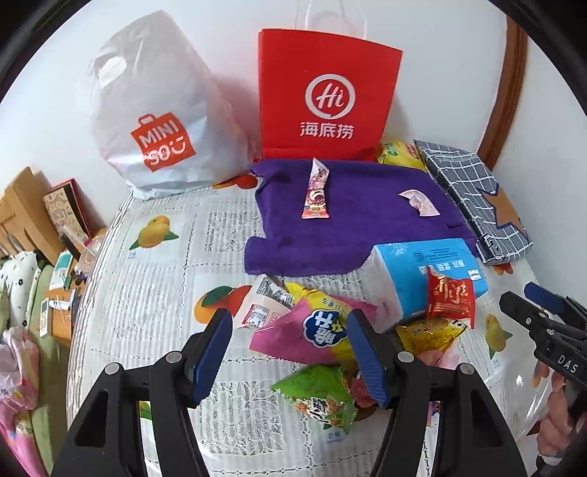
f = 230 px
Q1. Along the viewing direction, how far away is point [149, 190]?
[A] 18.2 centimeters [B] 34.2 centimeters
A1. B

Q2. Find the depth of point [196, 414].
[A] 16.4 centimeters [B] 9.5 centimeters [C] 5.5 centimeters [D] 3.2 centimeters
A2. A

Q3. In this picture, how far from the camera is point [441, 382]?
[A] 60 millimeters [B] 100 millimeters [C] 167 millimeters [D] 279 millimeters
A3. A

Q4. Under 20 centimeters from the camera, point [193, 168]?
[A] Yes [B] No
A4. B

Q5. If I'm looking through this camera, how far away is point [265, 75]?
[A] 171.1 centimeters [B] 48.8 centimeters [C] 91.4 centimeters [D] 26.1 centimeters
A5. D

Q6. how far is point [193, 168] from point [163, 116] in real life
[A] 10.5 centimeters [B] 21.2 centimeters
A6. A

